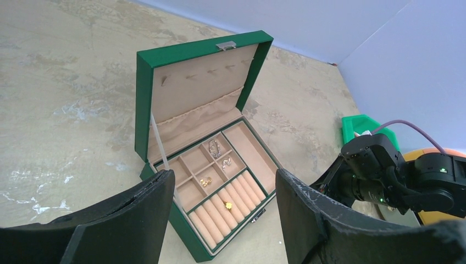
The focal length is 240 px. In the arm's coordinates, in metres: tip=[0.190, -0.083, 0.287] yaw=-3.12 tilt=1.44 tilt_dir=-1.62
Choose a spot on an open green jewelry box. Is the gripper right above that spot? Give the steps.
Open green jewelry box: at (220, 181)
Going straight down, the gripper lands at: (146, 242)
Offset right in the image ≈ 0.099 m
Offset up in the image ≈ 0.101 m
Image right, in the arm's axes = (cos(yaw), sin(yaw)) = (cos(-3.12), sin(-3.12)) = (-1.000, -0.022)
Image up, in the arm's axes = (-sin(yaw), cos(yaw)) = (0.022, -1.000)
Move = offset right × image right + offset up × image up = 0.099 × (-1.000, -0.022) + 0.101 × (0.022, -1.000) = (-0.097, -0.103) m
Goal = tip + move = (0.190, -0.083) + (-0.097, -0.103) = (0.093, -0.186) m
Distance to move = √((-0.097)² + (-0.103)²) = 0.141 m
Lined up (within 0.02 m)? 0.141 ≥ 0.02, so no
